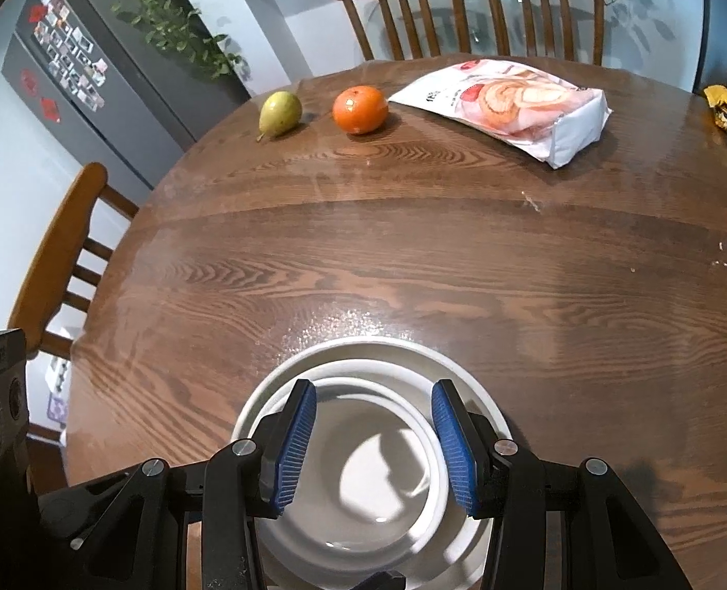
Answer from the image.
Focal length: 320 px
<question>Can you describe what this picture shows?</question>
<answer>A black gripper with blue finger pads is over white bowls nested together on a wooden table, with a green pear-like fruit, an orange fruit and a printed bag further back.</answer>
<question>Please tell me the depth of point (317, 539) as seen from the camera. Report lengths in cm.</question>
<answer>10.2</answer>
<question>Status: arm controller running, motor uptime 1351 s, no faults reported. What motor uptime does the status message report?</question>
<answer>The reported motor uptime is 1351 s.</answer>
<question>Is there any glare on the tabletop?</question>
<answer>Yes, light reflects off the shiny tabletop just beyond the bowls.</answer>
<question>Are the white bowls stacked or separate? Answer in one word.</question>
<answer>Stacked</answer>
